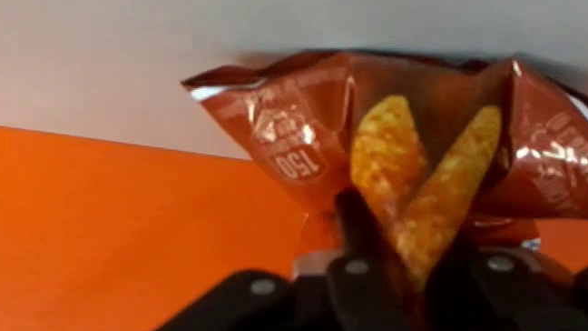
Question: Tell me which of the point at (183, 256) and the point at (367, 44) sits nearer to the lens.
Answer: The point at (367, 44)

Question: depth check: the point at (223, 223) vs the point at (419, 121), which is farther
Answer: The point at (223, 223)

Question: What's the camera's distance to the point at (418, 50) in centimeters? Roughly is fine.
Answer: About 16 cm

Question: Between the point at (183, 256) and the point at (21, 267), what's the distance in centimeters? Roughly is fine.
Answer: About 8 cm

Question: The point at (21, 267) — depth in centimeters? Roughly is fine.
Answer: About 30 cm

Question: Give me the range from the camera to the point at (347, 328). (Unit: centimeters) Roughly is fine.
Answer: About 10 cm

